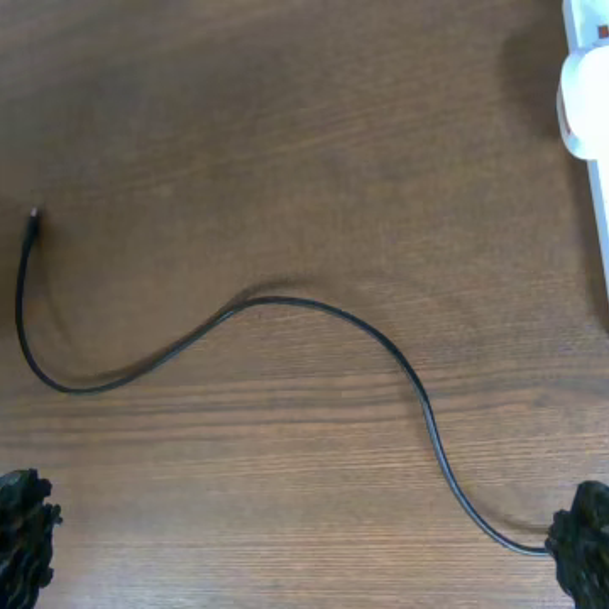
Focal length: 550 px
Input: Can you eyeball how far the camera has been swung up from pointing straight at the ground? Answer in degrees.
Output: 17 degrees
